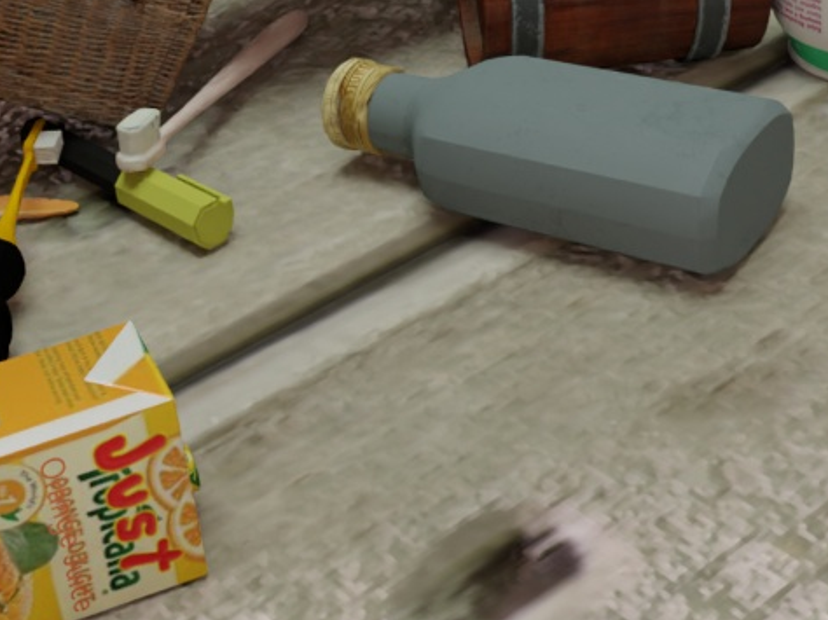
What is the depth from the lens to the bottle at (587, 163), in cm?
56.3
